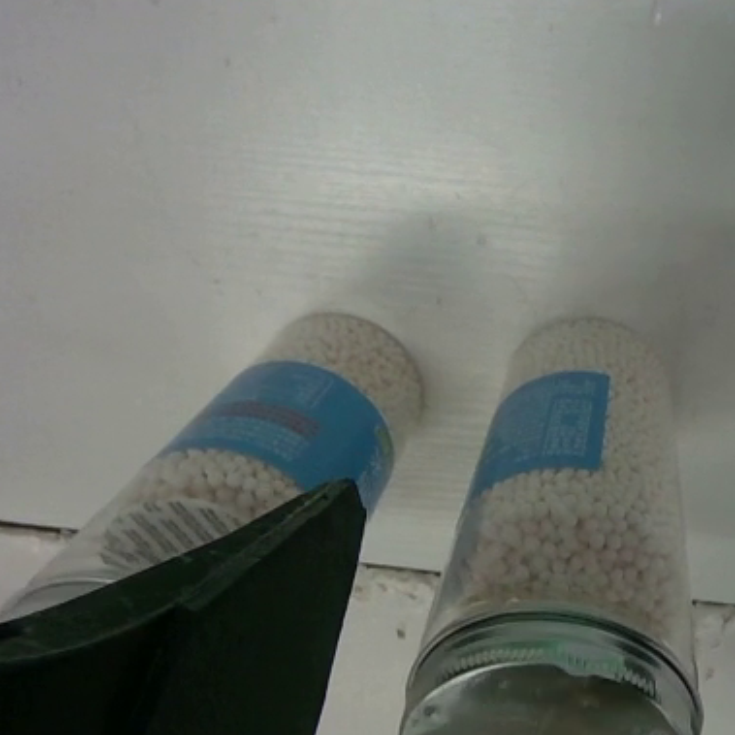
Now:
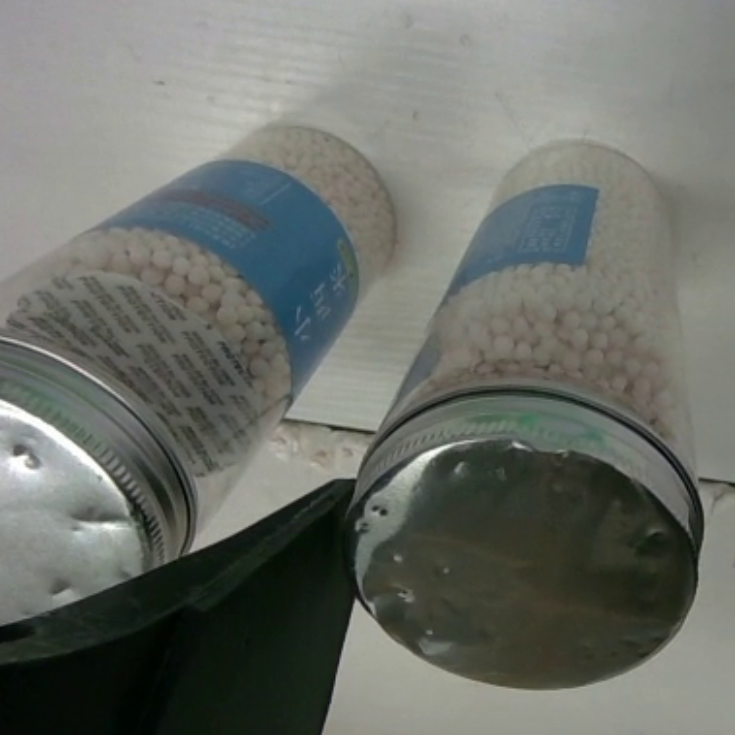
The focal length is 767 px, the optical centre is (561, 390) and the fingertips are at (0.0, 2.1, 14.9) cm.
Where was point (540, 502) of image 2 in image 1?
[568, 712]
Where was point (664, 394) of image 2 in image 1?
[668, 583]
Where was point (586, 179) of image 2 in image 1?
[598, 363]
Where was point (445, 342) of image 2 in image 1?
[480, 535]
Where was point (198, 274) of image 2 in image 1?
[263, 489]
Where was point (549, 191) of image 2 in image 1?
[566, 379]
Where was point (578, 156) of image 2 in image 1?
[589, 334]
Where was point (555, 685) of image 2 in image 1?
out of view
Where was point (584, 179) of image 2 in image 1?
[596, 363]
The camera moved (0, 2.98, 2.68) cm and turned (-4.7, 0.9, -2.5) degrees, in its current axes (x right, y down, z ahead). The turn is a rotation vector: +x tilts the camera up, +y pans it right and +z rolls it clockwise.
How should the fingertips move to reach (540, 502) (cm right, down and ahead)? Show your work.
In image 1: (568, 712)
Lens distortion: small
Without the rotation = (568, 712) rotated by (4.7, -0.9, 2.5) degrees = (544, 640)
Disparity in y = 640 − 502 = 138 px
Pixels from centre = 640 − 390 = 250 px
Depth = (focal length × move down − pixels from centre × move ahead) ÷ disparity = (767 × 2.98 − 250 × 2.68) ÷ 138 = (2285.66 − 670) ÷ 138 = 1615.66 ÷ 138 = 11.7 cm
Right of the camera = (x − centre x) × depth ÷ focal length = (540 − 561) × 11.7 ÷ 767 = -0.3 cm
Down from the camera = (y − centre y) × depth ÷ focal length = (502 − 390) × 11.7 ÷ 767 = 1.7 cm
From the fingertips = (right, down, depth) − fingertips = (-0.3, 1.7, 11.7) − (0.0, 2.1, 14.9) = (-0.3, -0.4, -3.2) cm
Between the fingers? no
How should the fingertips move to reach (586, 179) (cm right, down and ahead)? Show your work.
In image 1: (598, 363)
Lens distortion: small
Without the rotation = (598, 363) rotated by (4.7, -0.9, 2.5) degrees = (589, 301)
Disparity in y = 301 − 179 = 122 px
Pixels from centre = 301 − 390 = -89 px
Depth = (focal length × move down − pixels from centre × move ahead) ÷ disparity = (767 × 2.98 − (-89) × 2.68) ÷ 122 = (2285.66 − (-238.52)) ÷ 122 = 2524.18 ÷ 122 = 20.7 cm
Right of the camera = (x − centre x) × depth ÷ focal length = (586 − 561) × 20.7 ÷ 767 = 0.7 cm
Down from the camera = (y − centre y) × depth ÷ focal length = (179 − 390) × 20.7 ÷ 767 = -5.7 cm
From the fingertips = (right, down, depth) − fingertips = (0.7, -5.7, 20.7) − (0.0, 2.1, 14.9) = (0.7, -7.8, 5.8) cm
Between the fingers? no
